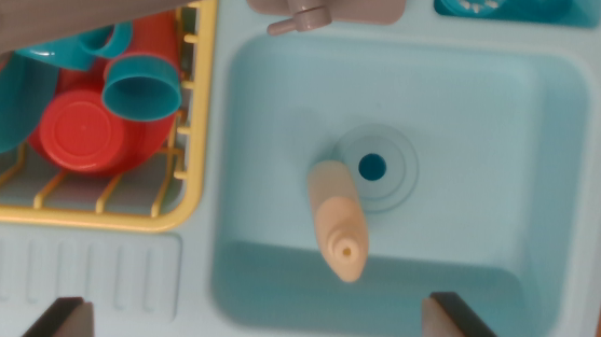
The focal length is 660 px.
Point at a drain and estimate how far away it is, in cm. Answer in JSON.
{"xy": [379, 156], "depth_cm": 43.2}
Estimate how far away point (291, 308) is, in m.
0.40
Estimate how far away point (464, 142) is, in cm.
43.1
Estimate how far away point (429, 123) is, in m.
0.43
